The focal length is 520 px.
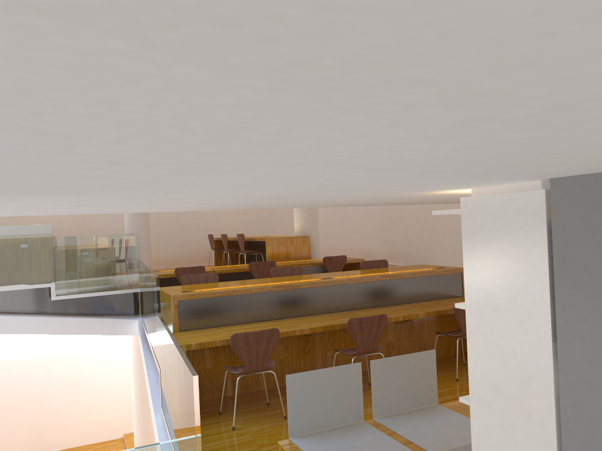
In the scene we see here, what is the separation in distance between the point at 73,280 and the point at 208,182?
21.3 feet

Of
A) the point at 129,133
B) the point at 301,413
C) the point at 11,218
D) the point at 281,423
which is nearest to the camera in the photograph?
the point at 129,133

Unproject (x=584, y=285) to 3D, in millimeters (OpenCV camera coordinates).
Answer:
(742, 158, 1363)

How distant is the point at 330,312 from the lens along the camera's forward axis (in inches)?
197

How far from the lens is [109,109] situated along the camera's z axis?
0.42 m

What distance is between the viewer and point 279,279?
536 centimetres

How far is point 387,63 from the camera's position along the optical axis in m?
0.34

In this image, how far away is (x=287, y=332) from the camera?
4.25 metres

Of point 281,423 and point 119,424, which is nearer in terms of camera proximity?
point 281,423

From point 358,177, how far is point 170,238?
10.4m

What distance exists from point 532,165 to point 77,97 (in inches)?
36.6

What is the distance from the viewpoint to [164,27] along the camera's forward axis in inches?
10.2

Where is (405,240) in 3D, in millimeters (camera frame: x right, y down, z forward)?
(1816, 261, 9074)

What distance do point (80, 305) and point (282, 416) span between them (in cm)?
429

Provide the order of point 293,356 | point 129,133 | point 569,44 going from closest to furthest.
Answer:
1. point 569,44
2. point 129,133
3. point 293,356

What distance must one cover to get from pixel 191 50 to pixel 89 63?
0.22ft

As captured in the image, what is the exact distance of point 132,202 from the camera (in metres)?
1.66

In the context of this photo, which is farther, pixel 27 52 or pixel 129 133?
pixel 129 133

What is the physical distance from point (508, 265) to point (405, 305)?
12.4ft

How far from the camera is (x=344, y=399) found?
2.88 meters

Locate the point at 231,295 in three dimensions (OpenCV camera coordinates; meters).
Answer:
(-0.61, 0.62, 4.60)

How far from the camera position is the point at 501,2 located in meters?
0.25

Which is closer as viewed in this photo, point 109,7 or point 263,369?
point 109,7
